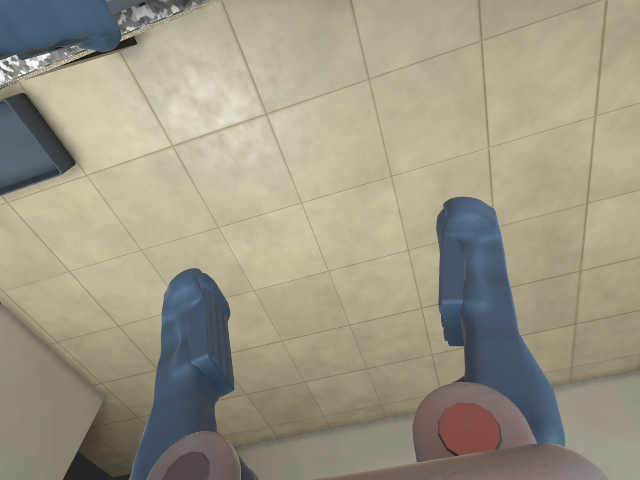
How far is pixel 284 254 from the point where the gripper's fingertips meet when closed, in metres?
1.206

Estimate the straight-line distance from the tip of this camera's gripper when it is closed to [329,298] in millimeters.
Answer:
1339

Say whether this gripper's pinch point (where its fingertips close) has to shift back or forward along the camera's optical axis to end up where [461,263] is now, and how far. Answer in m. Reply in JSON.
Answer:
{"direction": "back", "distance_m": 0.033}

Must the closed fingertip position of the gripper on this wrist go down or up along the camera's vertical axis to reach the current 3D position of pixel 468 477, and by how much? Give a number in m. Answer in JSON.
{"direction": "down", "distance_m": 0.019}

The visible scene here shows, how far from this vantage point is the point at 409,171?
45.32 inches

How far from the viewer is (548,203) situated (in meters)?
1.222

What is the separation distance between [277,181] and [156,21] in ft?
2.825

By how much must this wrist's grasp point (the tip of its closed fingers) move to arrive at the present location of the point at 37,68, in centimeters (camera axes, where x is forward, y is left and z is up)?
(19.7, 24.6, 15.5)

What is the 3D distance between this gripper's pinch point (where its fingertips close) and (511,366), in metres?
0.067

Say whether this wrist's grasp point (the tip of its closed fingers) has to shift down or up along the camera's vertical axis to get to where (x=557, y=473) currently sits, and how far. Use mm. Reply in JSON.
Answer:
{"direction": "down", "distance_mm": 18}

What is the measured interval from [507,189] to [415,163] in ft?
1.064

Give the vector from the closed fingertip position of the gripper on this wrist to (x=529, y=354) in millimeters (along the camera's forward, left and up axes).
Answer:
(-55, -37, -14)

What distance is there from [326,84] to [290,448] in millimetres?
1791

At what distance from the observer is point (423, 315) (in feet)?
4.928

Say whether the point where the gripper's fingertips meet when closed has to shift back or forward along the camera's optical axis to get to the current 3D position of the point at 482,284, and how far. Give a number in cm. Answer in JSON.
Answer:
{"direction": "back", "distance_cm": 4.0}

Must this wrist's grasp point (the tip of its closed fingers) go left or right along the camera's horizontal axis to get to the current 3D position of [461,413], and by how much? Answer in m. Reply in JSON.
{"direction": "right", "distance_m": 0.022}

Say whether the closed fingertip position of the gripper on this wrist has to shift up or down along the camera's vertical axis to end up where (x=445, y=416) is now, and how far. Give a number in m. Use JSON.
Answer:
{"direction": "down", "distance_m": 0.022}

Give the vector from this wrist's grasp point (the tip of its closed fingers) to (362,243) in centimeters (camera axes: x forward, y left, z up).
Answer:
(117.7, -14.8, -0.6)

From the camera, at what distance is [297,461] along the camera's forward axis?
6.138 feet

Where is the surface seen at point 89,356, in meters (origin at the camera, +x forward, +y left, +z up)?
(1.610, 1.007, -0.509)
